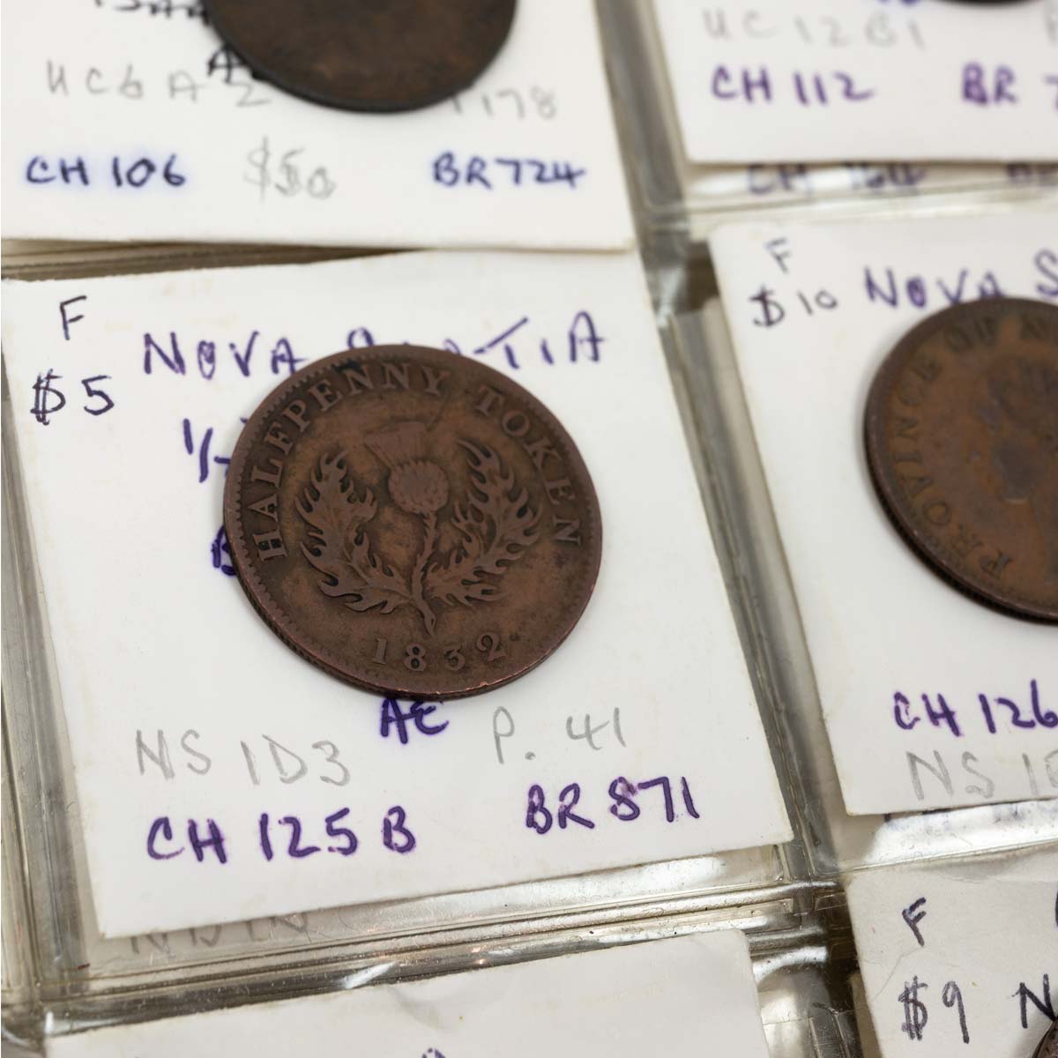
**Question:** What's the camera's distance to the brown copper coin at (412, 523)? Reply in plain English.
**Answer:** The range from the camera to the brown copper coin at (412, 523) is 0.140 meters.

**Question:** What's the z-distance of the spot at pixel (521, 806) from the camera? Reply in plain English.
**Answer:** In camera coordinates, the spot at pixel (521, 806) has a depth of 0.137 meters.

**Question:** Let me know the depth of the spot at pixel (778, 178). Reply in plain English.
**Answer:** The distance from the camera to the spot at pixel (778, 178) comes out to 0.166 meters.

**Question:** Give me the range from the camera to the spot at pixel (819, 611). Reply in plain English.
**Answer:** Relative to the camera, the spot at pixel (819, 611) sits at a depth of 0.147 meters.

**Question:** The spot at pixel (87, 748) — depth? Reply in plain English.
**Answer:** The distance between the lens and the spot at pixel (87, 748) is 0.133 meters.

